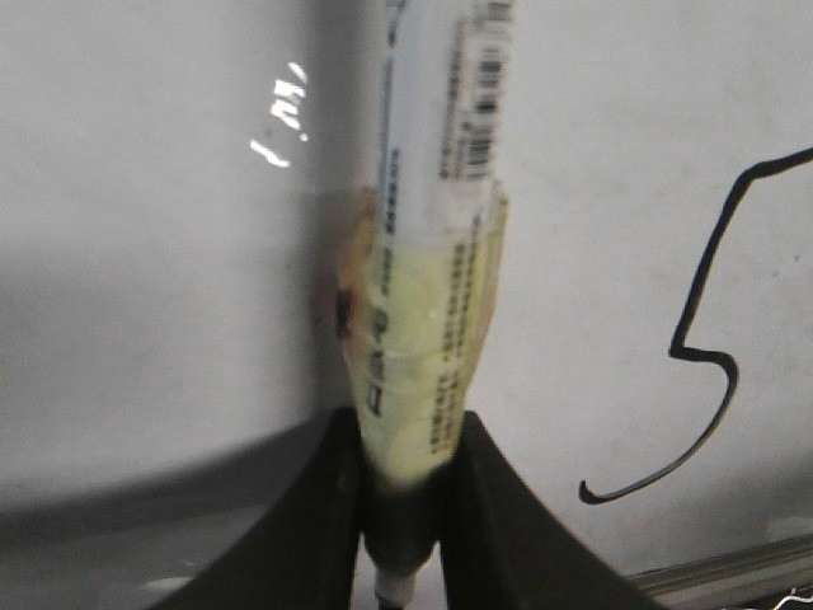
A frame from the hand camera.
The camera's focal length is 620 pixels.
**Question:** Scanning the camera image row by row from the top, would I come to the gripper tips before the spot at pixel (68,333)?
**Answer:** No.

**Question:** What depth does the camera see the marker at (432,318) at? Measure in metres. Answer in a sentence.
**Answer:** From where the picture was taken, the marker at (432,318) is about 0.083 metres away.

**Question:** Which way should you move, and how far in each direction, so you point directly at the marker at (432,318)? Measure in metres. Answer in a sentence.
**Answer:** In the plane perpendicular to the gripper's axis, the tool must move to align with the marker at (432,318) by 0.003 metres right and 0.038 metres up.

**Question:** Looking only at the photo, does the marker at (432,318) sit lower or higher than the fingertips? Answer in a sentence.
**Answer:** The marker at (432,318) is higher in the photo.

